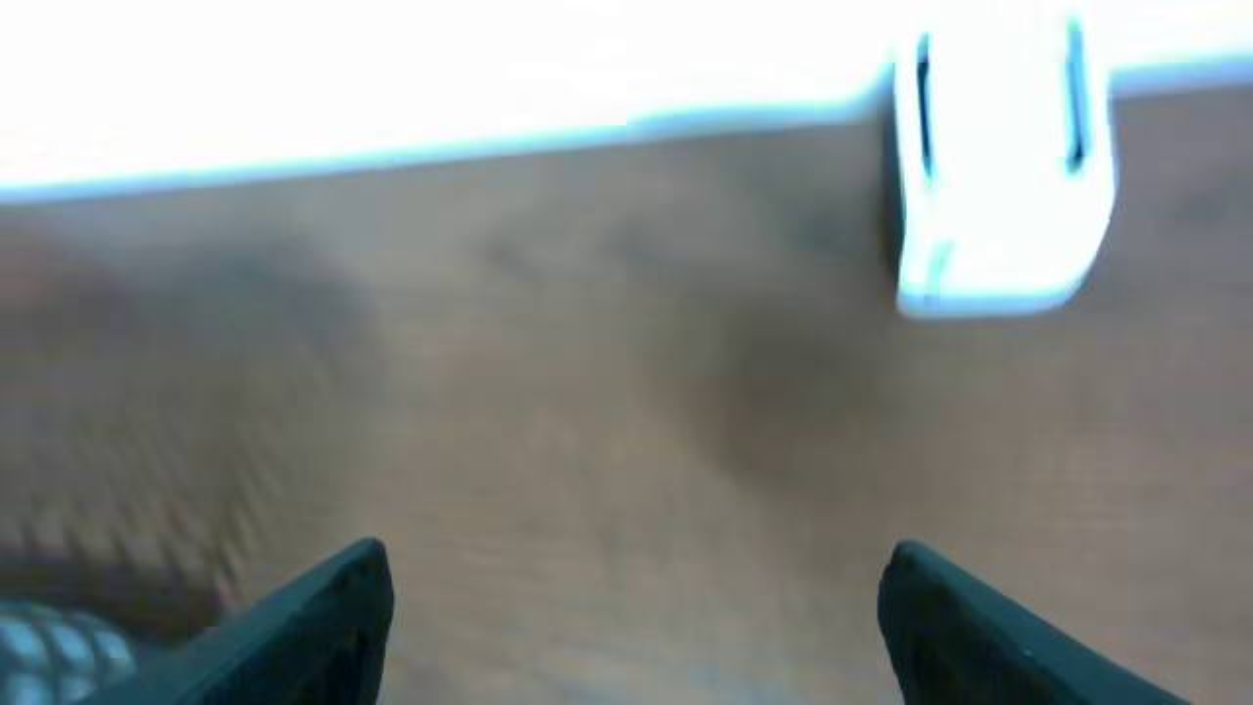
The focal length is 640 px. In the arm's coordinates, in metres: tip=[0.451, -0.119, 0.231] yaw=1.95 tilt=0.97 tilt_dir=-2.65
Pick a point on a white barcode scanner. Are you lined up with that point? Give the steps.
White barcode scanner: pixel (1007, 167)
Spot straight below the gripper: (706, 660)
Gap right in the picture ≈ 0.152 m
Gap up in the picture ≈ 0.199 m
Picture right, in the arm's axes = (cos(yaw), sin(yaw)) = (cos(1.95), sin(1.95)) = (-0.370, 0.929)
Picture up, in the arm's axes = (-sin(yaw), cos(yaw)) = (-0.929, -0.370)
Move = gap right × picture right + gap up × picture up = 0.152 × (-0.370, 0.929) + 0.199 × (-0.929, -0.370) = (-0.241, 0.068) m
Target = tip + move = (0.451, -0.119) + (-0.241, 0.068) = (0.210, -0.051) m
Distance to move = √((-0.241)² + 0.068²) = 0.250 m
Lined up (within 0.02 m)? 0.250 ≥ 0.02, so no
